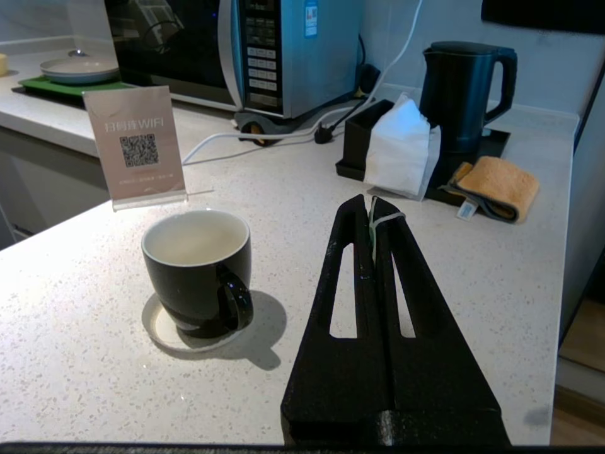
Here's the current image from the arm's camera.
**Checking: how far is the black kettle at column 461, row 94 from my camera right now, in centimetres? Reply in plain English.**
Approximately 70.5 cm.

**Judging by depth only, is the microwave at column 282, row 50 nearer to the viewer than the WiFi sign at column 137, row 145? Write 1 for yes and 0 for no.**
0

**Depth check: which is nearer the camera, the orange cloth at column 498, row 186 or the spot at pixel column 226, row 379? Reply in plain English.**
The spot at pixel column 226, row 379 is nearer the lens.

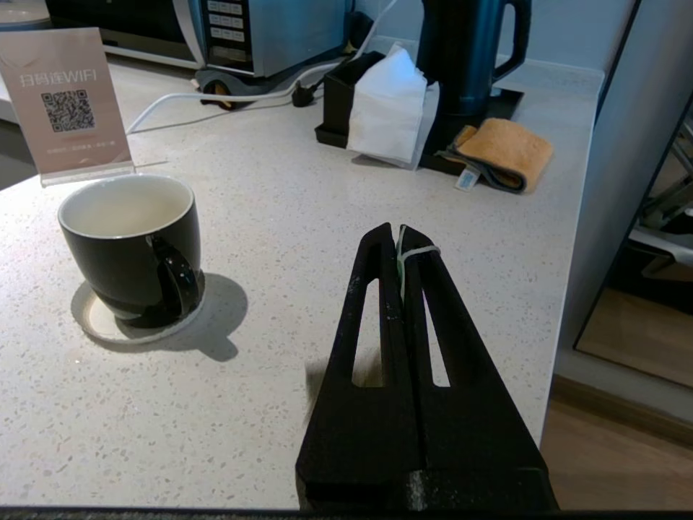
**Checking: how far is the spot at pixel column 460, row 225 from my camera right now, in centimetres? Reply in plain English.**
Approximately 50.6 cm.

**Judging by depth only, is the kettle at column 465, row 55 nearer to the viewer than the spot at pixel column 591, row 226? Write 1 for yes and 0 for no.**
1

**Depth check: which is nearer the camera, the spot at pixel column 29, row 461 or the spot at pixel column 563, row 258? Reply in plain English.**
The spot at pixel column 29, row 461 is nearer the lens.

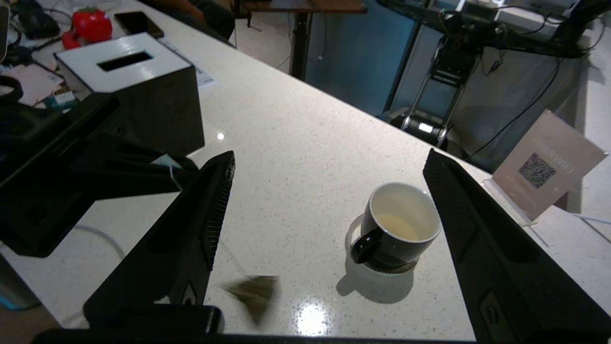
**Checking: how far is the black tissue box at column 138, row 86 from my camera right now, in centimetres? Reply in plain English.**
Approximately 38.1 cm.

**Judging by depth only, is the spot at pixel column 540, row 65 nearer to the viewer than the spot at pixel column 551, row 121? Write 1 for yes and 0 for no.**
0

**Depth check: which is nearer the camera, the spot at pixel column 559, row 53 or the cup at column 401, row 225? Reply in plain English.**
The cup at column 401, row 225 is nearer the lens.

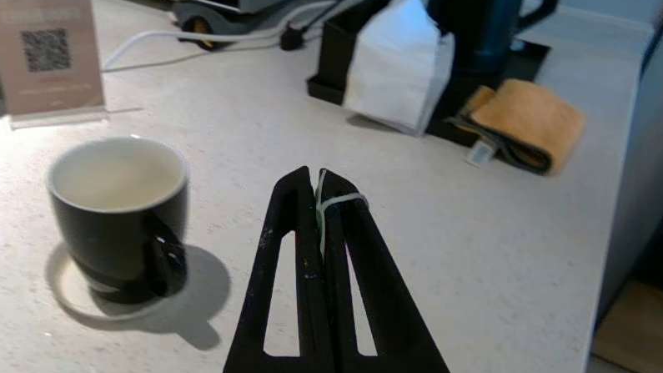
**Checking: how far is the spot at pixel column 208, row 7 from my camera right now, in centimetres? Reply in plain English.**
Approximately 81.3 cm.

**Judging by depth only, is the spot at pixel column 291, row 101 nearer to the viewer than the cup at column 118, row 214? Write 1 for yes and 0 for no.**
0

**Depth check: which is nearer the camera, the spot at pixel column 632, row 163 or the spot at pixel column 600, row 173? Reply in plain English.**
The spot at pixel column 600, row 173 is nearer the lens.

